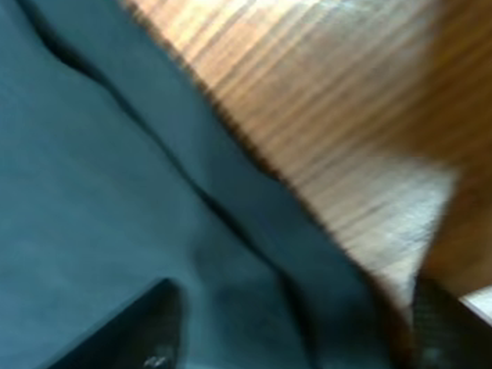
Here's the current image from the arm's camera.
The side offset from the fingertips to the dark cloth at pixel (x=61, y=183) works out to 5.5 centimetres left.
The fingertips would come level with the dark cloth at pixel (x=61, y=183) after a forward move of 1.9 centimetres.
